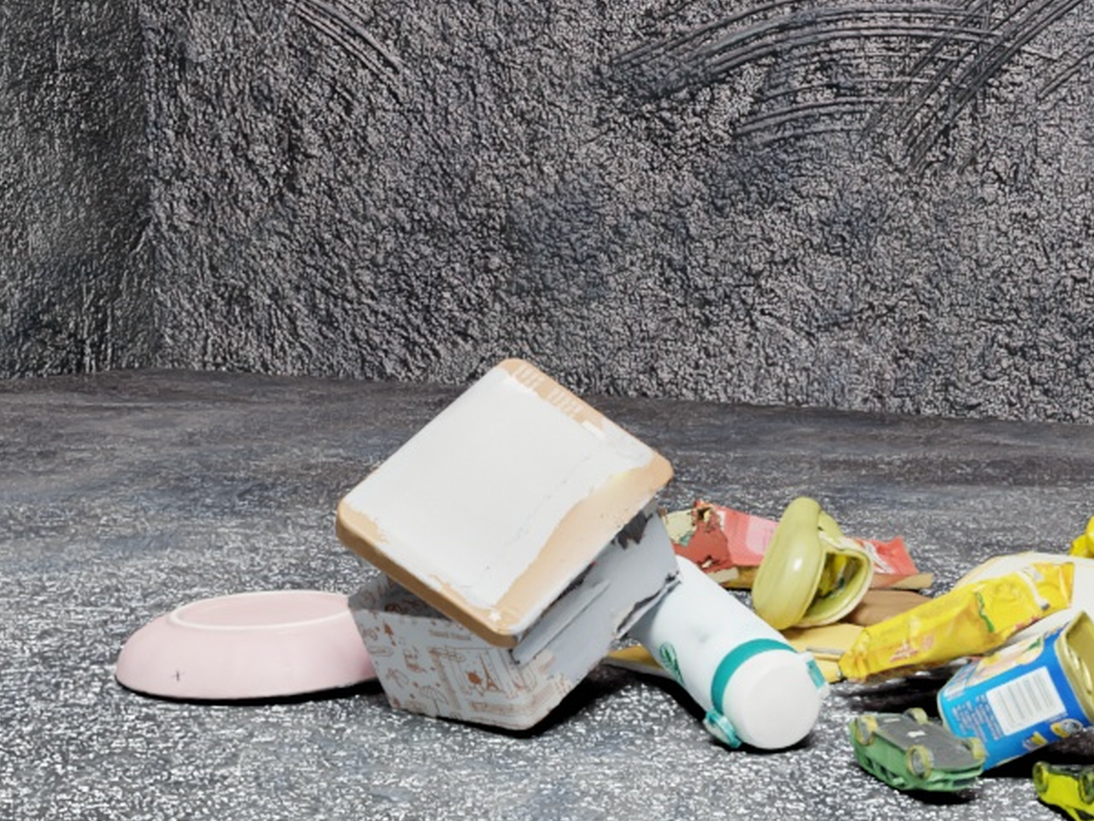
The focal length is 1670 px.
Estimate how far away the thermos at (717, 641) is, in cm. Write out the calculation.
Opposite edges: (648, 608), (807, 734)
True size across the line of sight ≈ 12.8 cm
Apparent size = √((807 - 648)² + (734 - 608)²) = 203 px
Distance = focal length × true size / apparent size = 1670 × 12.8 / 203 = 105.3 cm
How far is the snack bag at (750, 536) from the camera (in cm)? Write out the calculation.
Opposite edges: (669, 534), (931, 583)
True size across the line of sight ≈ 23.3 cm
Apparent size = √((931 - 669)² + (583 - 534)²) = 267 px
Distance = focal length × true size / apparent size = 1670 × 23.3 / 267 = 145.7 cm
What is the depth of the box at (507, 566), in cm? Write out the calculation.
Opposite edges: (645, 445), (389, 701)
True size across the line of sight ≈ 21.9 cm
Apparent size = √((645 - 389)² + (701 - 445)²) = 362 px
Distance = focal length × true size / apparent size = 1670 × 21.9 / 362 = 101.0 cm
